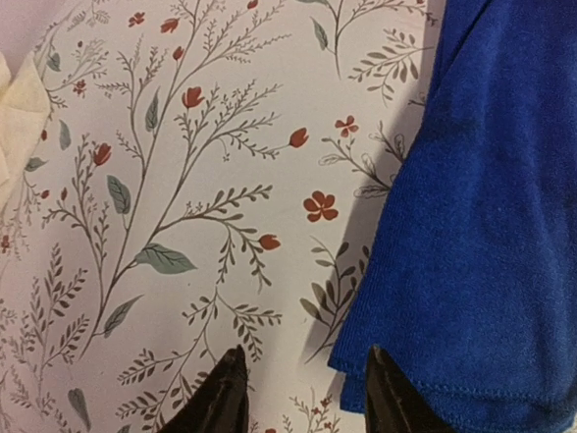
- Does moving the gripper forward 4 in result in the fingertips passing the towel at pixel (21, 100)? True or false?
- False.
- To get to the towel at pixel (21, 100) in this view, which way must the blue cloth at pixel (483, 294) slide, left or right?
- Left.
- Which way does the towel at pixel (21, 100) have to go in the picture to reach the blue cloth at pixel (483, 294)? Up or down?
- Down.
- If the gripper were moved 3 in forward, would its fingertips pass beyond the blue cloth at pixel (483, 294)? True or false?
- True.
